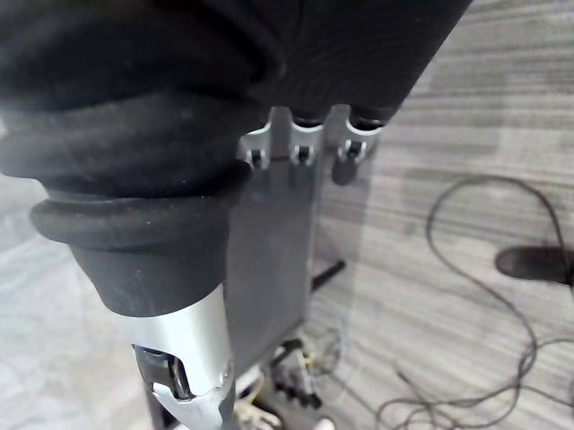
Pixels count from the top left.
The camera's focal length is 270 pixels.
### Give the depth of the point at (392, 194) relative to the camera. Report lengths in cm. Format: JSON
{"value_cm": 67.8}

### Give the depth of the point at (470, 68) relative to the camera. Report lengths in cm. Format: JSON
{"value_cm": 51.9}

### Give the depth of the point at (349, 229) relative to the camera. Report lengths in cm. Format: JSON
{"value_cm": 78.3}

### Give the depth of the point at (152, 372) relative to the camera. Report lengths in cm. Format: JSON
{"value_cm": 7.4}

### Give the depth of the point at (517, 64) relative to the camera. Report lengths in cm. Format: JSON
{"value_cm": 47.4}

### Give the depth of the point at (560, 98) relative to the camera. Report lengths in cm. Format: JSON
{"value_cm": 44.9}

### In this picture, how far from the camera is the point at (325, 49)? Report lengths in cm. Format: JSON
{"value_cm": 6.5}

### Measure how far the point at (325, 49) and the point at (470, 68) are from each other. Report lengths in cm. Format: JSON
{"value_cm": 63.0}

